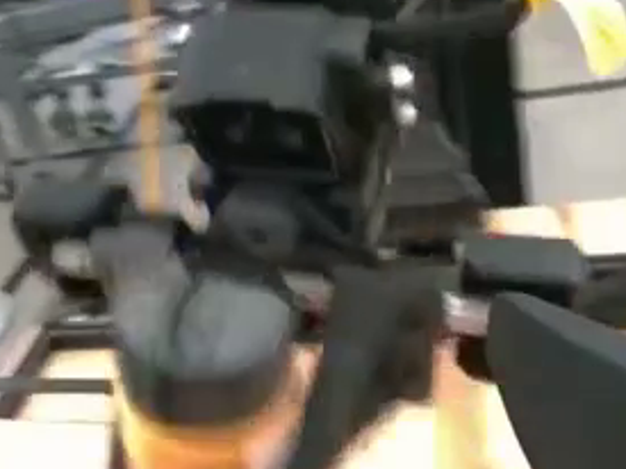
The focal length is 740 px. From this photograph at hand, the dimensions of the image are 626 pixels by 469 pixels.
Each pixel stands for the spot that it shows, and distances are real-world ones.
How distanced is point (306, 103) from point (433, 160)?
35.5 centimetres

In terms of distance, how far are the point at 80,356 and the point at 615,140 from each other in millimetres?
2003

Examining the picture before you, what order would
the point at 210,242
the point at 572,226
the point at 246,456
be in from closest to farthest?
the point at 246,456 < the point at 210,242 < the point at 572,226

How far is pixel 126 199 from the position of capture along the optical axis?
25.0cm

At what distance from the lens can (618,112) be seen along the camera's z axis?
244.8cm

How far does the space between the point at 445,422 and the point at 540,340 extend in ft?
1.605

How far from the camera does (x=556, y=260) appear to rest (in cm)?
21.3

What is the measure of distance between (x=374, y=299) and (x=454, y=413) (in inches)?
15.54

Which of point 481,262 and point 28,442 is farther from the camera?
point 28,442

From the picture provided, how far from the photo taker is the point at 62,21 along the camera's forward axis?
2183 mm

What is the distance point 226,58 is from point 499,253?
0.093 meters

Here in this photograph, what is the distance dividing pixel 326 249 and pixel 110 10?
215.4 centimetres

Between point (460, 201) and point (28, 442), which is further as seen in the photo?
point (28, 442)

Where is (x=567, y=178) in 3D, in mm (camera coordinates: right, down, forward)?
(690, -158, 2186)

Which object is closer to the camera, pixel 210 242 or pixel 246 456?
pixel 246 456

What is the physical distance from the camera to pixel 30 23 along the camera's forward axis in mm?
2171

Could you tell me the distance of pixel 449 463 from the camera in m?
0.538

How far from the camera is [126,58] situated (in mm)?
2369

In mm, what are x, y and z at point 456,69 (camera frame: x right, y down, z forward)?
(172, -205, 945)

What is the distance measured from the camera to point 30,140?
264.3 cm

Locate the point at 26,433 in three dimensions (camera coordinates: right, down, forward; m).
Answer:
(-0.249, 0.174, 0.616)

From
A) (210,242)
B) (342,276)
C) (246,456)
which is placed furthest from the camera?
(210,242)

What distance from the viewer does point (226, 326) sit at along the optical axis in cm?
17.8
